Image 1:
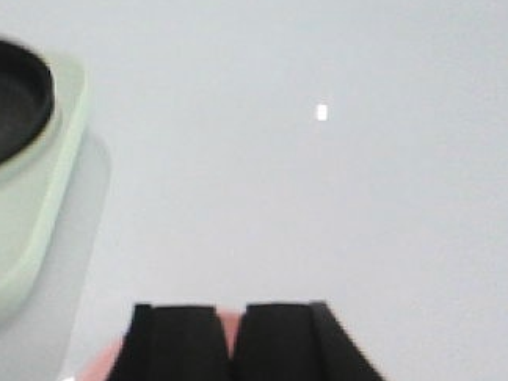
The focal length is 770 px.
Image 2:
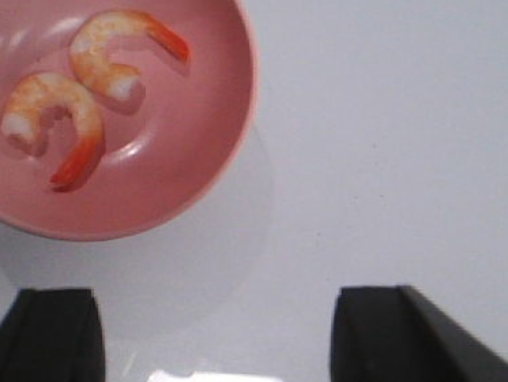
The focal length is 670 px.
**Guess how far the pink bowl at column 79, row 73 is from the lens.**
roughly 0.31 m

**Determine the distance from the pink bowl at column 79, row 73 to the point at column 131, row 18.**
roughly 0.04 m

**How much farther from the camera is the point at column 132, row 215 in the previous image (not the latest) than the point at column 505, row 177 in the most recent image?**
0.18 m

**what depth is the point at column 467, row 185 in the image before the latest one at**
roughly 0.57 m

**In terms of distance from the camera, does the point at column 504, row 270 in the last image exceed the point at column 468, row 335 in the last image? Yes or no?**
yes

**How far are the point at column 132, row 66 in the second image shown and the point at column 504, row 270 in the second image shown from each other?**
roughly 0.22 m

